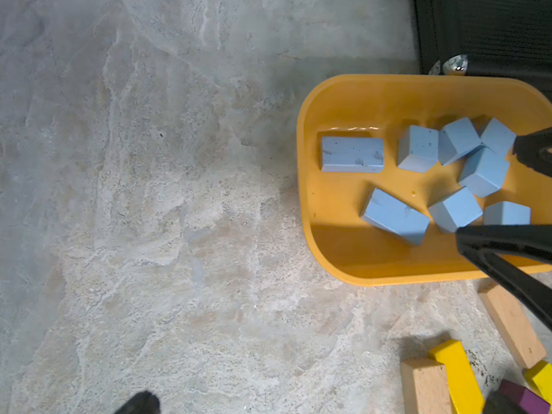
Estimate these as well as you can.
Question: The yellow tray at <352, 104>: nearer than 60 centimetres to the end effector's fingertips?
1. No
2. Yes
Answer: 2. Yes

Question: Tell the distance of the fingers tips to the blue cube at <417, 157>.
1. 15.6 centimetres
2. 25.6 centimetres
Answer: 2. 25.6 centimetres

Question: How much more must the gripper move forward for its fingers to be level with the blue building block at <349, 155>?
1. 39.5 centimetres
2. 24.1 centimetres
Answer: 2. 24.1 centimetres

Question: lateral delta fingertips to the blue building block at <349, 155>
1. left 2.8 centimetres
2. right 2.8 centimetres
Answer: 2. right 2.8 centimetres

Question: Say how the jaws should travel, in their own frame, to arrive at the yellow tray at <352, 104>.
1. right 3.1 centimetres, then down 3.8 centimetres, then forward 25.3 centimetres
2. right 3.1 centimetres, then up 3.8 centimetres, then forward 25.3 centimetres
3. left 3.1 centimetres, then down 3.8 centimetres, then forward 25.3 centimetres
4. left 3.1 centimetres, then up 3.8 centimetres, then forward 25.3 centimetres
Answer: 2. right 3.1 centimetres, then up 3.8 centimetres, then forward 25.3 centimetres

